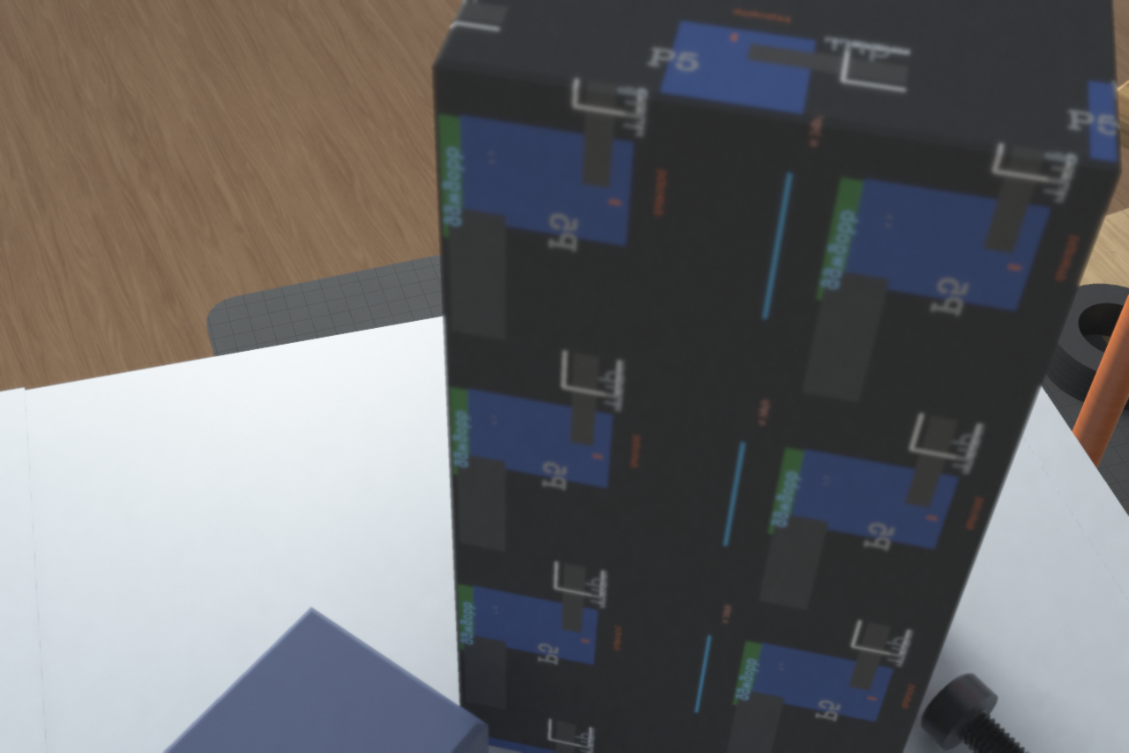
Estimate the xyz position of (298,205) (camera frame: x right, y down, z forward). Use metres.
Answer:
(-0.357, -0.230, 2.048)

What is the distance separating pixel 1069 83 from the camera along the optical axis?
0.186 m

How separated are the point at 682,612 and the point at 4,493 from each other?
0.560 ft

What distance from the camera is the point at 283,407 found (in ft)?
1.197

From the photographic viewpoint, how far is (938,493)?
0.729 feet

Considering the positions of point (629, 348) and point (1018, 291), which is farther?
point (629, 348)

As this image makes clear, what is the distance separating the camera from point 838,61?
0.188 metres

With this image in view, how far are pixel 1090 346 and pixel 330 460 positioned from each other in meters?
0.386

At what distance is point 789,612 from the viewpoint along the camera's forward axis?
0.822 feet

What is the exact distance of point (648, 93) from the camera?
18.3 centimetres

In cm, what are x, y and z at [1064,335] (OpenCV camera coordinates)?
(20.7, -1.7, 63.2)

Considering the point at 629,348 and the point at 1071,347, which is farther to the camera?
the point at 1071,347

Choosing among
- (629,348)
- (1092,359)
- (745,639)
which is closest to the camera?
(629,348)

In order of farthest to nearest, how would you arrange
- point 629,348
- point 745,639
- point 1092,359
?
point 1092,359 > point 745,639 > point 629,348

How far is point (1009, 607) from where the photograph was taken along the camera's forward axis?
331 millimetres

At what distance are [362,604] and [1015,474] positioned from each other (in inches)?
6.06

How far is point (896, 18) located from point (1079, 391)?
1.541 ft

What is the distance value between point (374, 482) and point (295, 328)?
31.0cm

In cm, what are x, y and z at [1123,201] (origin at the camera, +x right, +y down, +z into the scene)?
(76.9, -24.1, 210.1)

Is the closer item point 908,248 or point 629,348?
point 908,248

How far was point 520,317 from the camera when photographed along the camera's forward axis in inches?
8.45

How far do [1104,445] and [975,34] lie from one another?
0.265 m

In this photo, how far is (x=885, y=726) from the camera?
10.58 inches
